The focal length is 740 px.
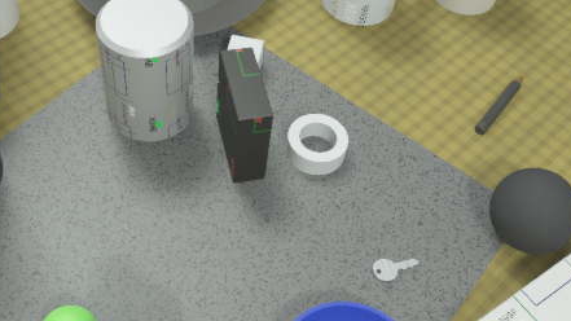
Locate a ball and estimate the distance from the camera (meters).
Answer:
(535,210), 0.553 meters

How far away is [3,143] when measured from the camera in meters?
0.611

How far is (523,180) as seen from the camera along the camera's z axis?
56.6 cm

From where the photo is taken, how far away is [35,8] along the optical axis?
708 millimetres

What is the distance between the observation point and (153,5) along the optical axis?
1.862ft

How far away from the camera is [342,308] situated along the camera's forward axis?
52.8 cm
